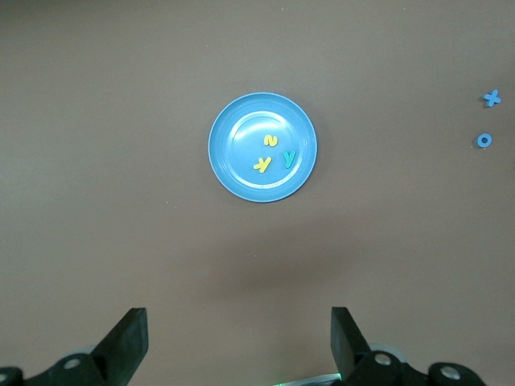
how wide the blue plate is? Use a full sentence.

The estimated width of the blue plate is 197 mm.

